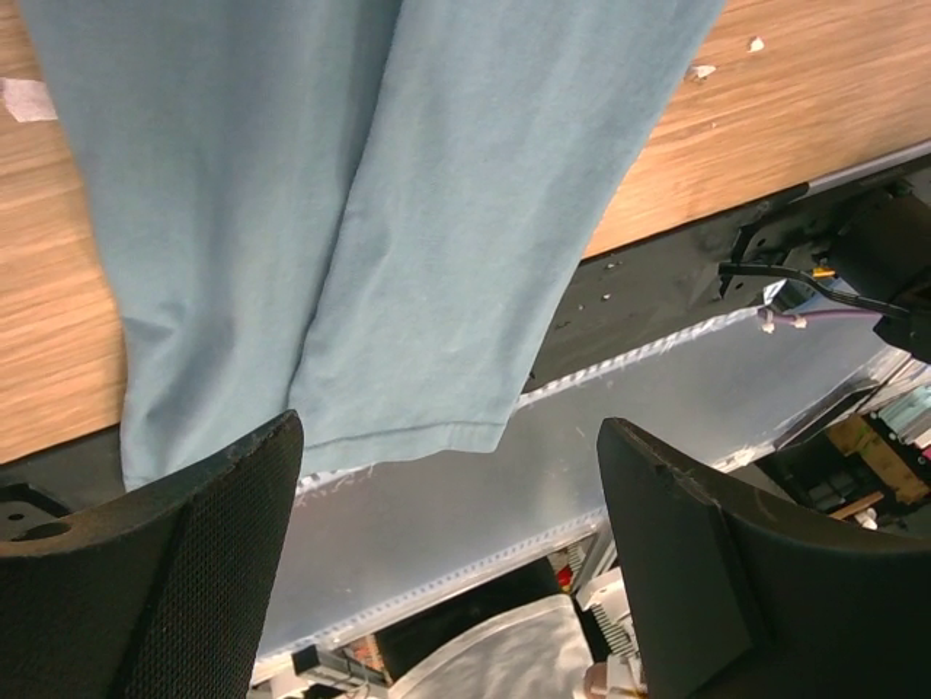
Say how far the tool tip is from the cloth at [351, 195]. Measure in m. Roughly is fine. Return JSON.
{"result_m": 0.11}

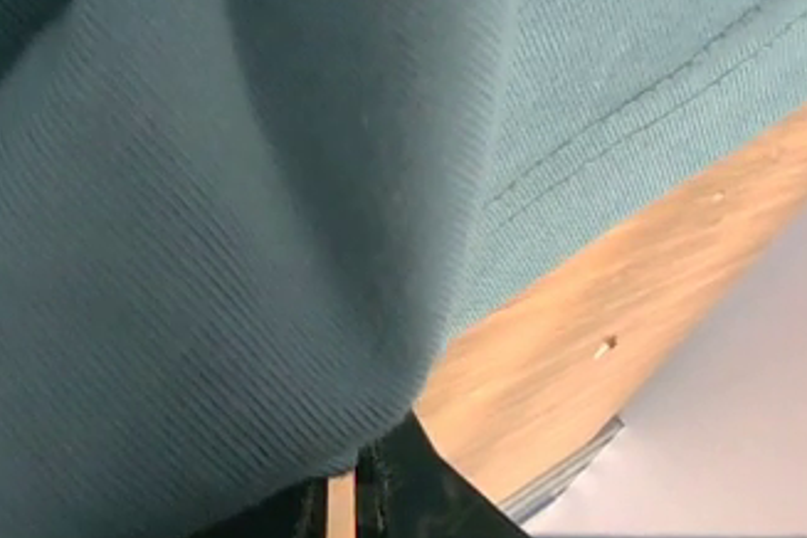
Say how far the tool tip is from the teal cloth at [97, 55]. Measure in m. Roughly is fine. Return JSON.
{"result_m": 0.08}

